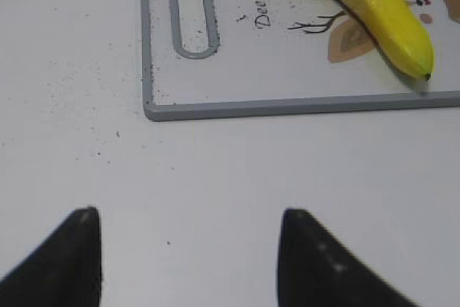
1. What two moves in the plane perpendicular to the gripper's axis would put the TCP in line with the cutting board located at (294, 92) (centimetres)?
right 8.8; down 6.2
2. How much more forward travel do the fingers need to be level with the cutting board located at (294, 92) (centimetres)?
30.0
